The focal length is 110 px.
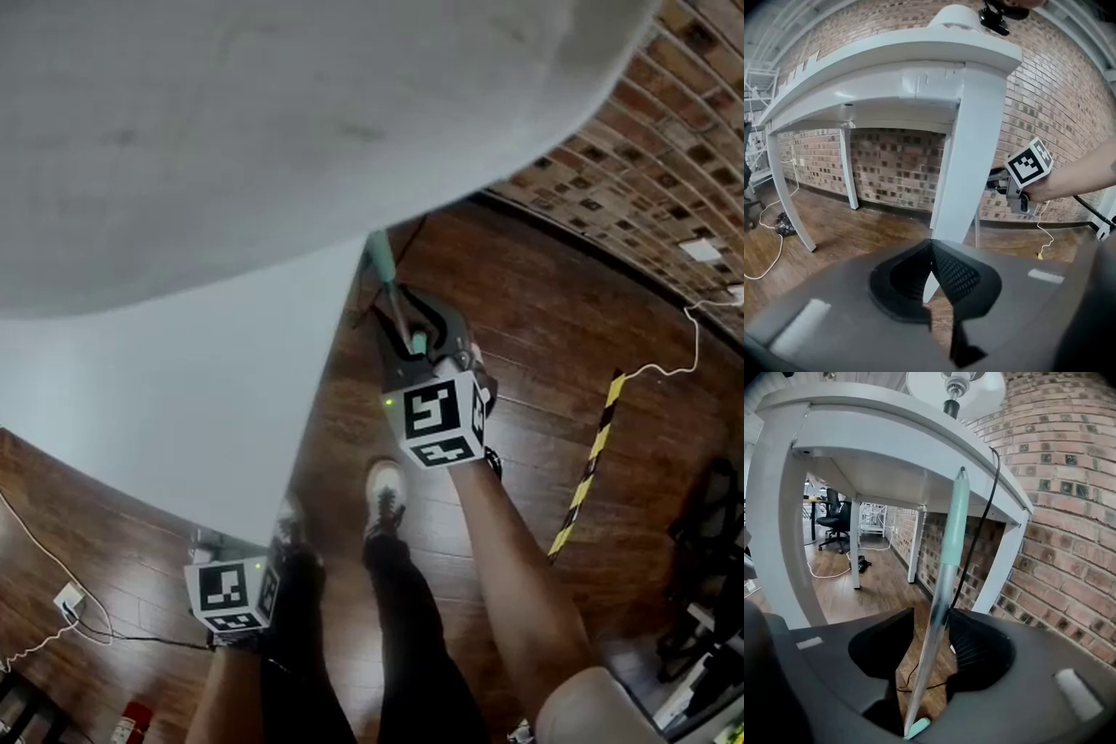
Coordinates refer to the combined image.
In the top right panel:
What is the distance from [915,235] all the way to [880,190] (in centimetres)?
44.5

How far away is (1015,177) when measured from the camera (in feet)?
0.585

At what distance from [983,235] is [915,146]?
86.7cm

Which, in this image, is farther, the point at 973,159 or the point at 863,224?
the point at 863,224

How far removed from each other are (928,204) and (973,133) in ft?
2.540

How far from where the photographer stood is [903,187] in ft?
2.672

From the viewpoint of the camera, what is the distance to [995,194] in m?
0.766

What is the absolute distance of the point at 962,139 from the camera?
4.44 inches

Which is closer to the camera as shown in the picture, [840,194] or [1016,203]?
[1016,203]

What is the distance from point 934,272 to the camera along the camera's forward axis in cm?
9.5

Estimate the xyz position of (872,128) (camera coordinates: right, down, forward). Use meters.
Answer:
(-0.395, -0.397, 0.658)

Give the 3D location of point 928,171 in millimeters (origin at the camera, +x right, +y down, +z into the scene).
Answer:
(-13, -98, 748)

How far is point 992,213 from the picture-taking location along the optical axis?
2.739ft

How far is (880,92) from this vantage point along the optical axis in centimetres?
10.5

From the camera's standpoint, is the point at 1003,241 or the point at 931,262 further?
the point at 1003,241

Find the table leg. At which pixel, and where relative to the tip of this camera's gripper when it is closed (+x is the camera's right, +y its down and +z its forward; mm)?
(978, 132), offset (45, -112, -3)

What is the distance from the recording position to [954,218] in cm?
15.4

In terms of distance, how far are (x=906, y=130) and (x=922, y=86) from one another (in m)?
0.624
